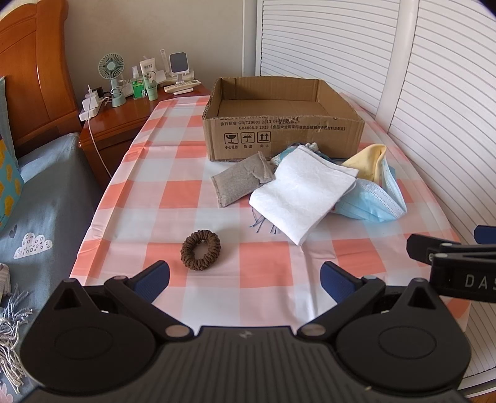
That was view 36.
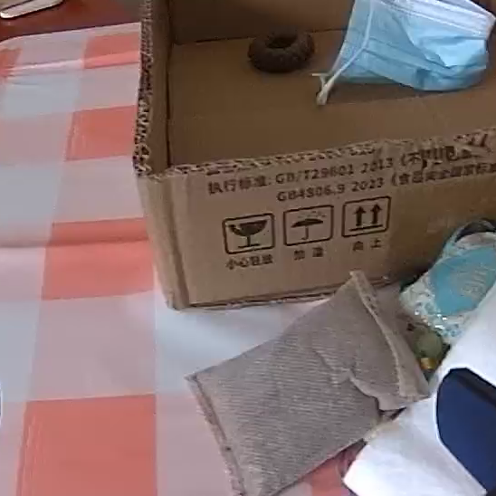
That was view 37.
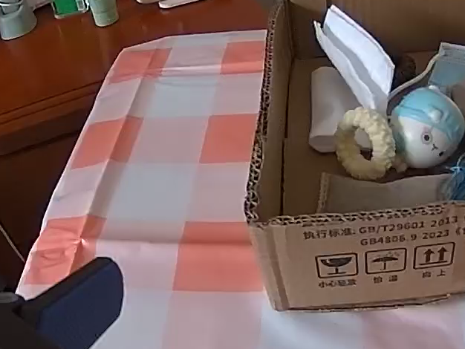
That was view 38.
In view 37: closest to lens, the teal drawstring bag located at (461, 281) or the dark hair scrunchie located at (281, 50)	teal drawstring bag
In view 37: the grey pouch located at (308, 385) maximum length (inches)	3.3
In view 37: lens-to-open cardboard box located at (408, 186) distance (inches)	10.5
